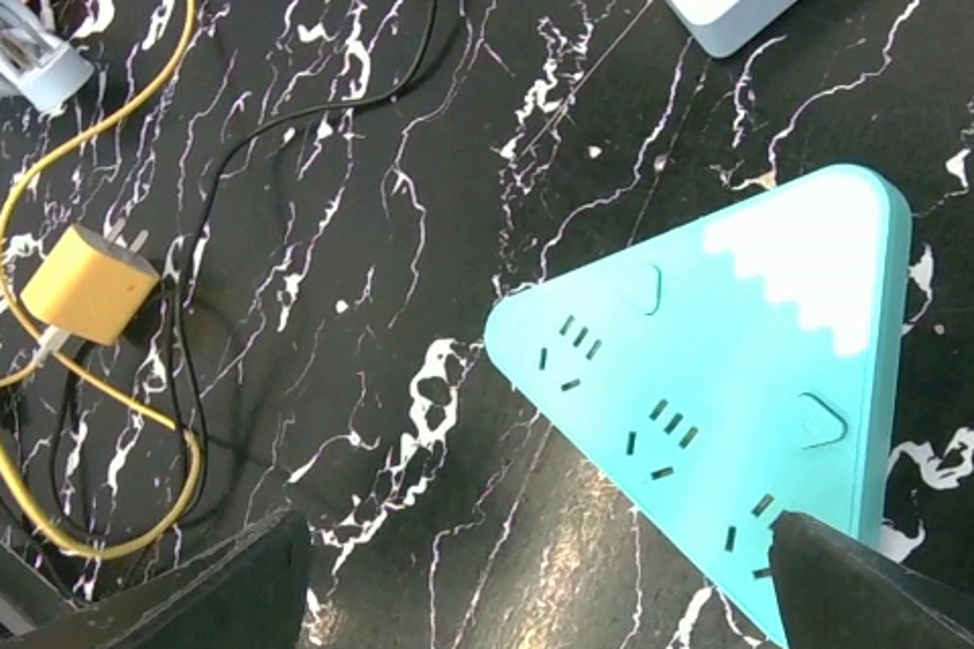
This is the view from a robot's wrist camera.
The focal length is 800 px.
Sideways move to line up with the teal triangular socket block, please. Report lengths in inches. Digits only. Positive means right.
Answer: 2.0
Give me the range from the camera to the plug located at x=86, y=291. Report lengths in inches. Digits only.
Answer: 14.3
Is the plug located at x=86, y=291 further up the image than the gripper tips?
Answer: yes
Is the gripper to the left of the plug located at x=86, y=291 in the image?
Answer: no
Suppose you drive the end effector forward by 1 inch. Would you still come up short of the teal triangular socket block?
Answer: yes
